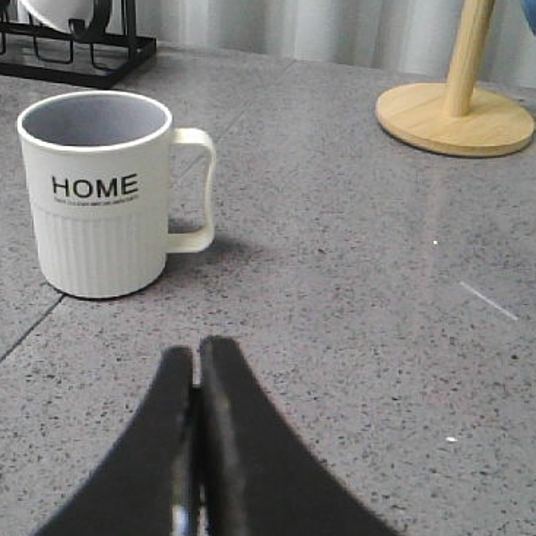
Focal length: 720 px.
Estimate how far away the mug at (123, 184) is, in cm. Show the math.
Physical size ≈ 11.4 cm
Edges: (108, 91), (140, 288)
Apparent size = √((140 − 108)² + (288 − 91)²) = 200 px
Depth = focal length × physical size ÷ apparent size = 720 × 11.4 ÷ 200 = 41.0 cm
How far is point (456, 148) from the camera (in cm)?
56.1
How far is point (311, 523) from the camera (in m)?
0.07
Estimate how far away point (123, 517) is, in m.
0.07
